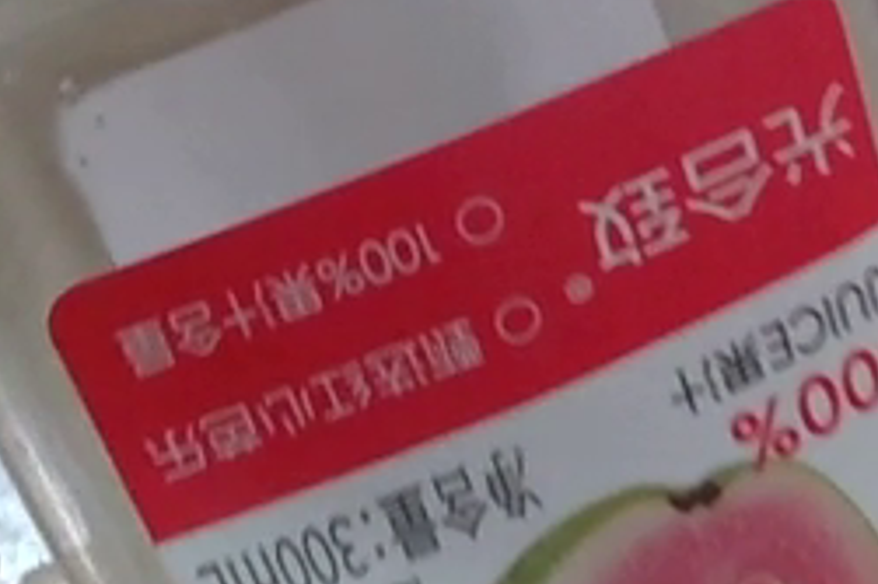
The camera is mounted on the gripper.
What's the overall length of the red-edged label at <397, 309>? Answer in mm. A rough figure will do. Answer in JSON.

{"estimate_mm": 50}

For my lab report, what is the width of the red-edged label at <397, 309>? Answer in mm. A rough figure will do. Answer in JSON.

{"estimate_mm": 17}

